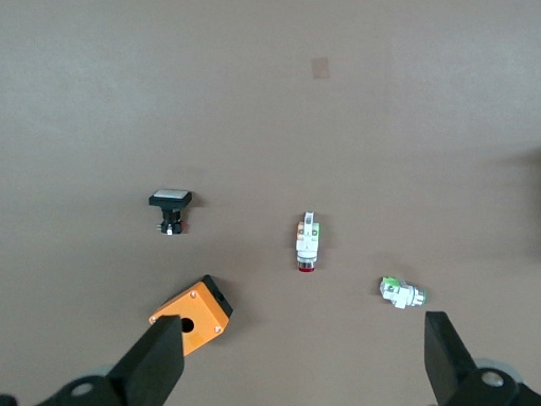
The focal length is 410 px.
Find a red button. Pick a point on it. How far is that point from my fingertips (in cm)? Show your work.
Where the fingertips would meet: pixel (306, 322), depth ≈ 16.4 cm
Red button: pixel (307, 246), depth ≈ 57.6 cm
Forward = object depth - fingertip depth = 57.6 - 16.4 = 41.2 cm
Right of the fingertips ≈ -2.5 cm
Down from the fingertips ≈ 4.8 cm
Distance = sqrt(forward^2 + right^2 + down^2) = sqrt(41.2^2 + (-2.5)^2 + 4.8^2) = 41.6 cm
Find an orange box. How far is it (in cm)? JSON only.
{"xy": [190, 317], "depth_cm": 55.1}
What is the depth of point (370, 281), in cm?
62.0
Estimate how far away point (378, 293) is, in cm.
62.2
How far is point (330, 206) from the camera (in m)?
0.61
